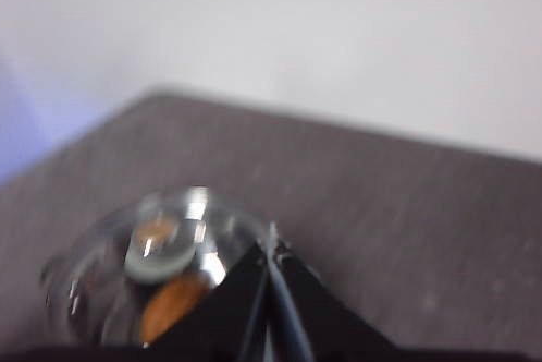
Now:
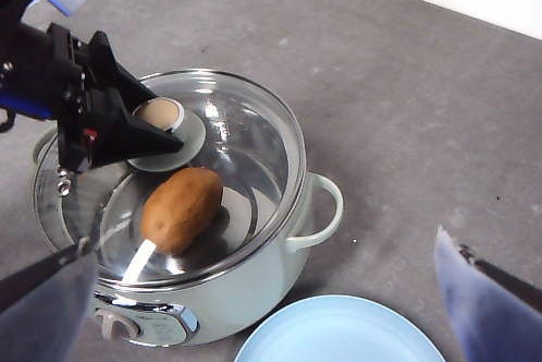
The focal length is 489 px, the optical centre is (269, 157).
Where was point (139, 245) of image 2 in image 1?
hidden
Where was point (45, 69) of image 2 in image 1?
moved
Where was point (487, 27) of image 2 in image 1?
[427, 144]
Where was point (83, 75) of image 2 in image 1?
moved
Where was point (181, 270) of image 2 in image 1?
out of view
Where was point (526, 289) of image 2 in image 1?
on the gripper
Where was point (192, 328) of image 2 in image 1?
out of view
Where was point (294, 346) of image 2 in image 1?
out of view
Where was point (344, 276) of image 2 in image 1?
out of view
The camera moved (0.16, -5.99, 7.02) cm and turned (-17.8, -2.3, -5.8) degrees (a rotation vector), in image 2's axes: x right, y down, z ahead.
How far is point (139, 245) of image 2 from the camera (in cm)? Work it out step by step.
Same point in image 1: hidden, so can't triangulate
Depth ~ 50.4 cm
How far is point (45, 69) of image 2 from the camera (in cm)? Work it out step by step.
Same point in image 1: it moved, so can't triangulate
Depth ~ 33.8 cm
